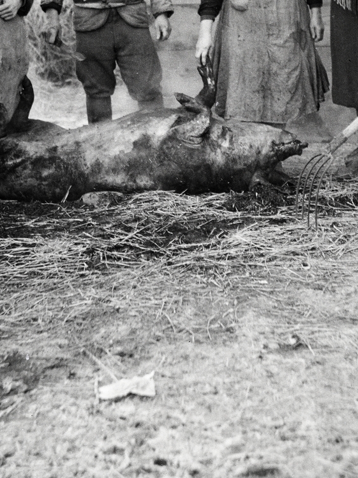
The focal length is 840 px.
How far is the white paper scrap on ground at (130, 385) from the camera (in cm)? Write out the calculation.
Edges: (98, 388), (155, 384)
Physical size: about 17.6 cm
Size in pixels = sqrt((155 - 98)^2 + (388 - 384)^2) = 57 px
Distance = focal length * physical size / size in pixels = 840 * 17.6 / 57 = 259.4 cm
